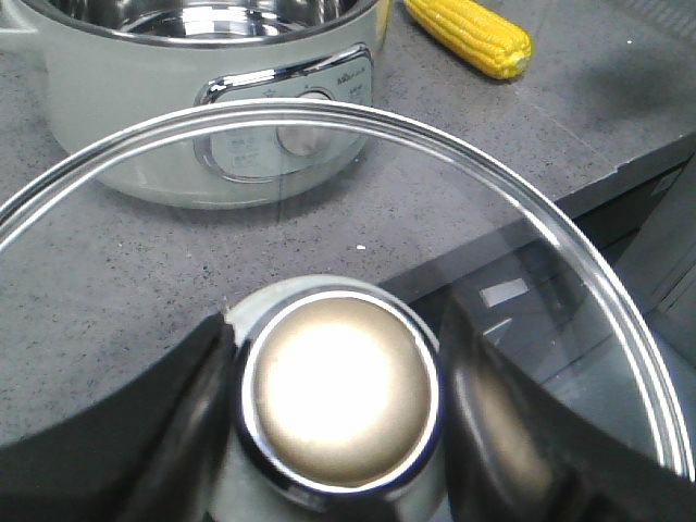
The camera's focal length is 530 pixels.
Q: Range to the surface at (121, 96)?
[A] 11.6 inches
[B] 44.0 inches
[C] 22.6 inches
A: A
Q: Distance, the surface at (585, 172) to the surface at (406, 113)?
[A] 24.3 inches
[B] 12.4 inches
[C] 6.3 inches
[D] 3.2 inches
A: C
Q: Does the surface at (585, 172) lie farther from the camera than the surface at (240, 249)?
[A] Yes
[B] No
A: A
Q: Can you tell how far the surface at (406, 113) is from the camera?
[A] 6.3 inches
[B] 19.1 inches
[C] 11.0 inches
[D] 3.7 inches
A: B
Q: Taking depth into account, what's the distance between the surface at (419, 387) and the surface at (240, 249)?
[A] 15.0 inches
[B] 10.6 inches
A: B
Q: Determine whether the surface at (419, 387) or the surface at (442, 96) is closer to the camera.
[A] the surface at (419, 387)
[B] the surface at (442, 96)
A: A
